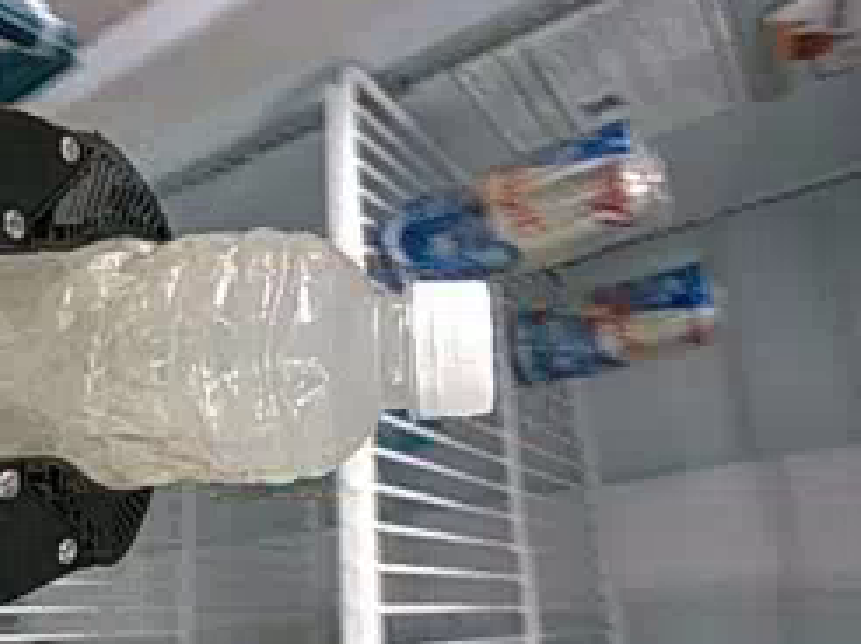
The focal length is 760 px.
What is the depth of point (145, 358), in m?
0.144
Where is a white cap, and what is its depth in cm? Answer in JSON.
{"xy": [449, 316], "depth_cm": 16.1}
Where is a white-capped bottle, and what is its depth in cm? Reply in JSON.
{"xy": [204, 358], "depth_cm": 14.5}
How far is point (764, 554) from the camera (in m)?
0.533
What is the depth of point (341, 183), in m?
0.371
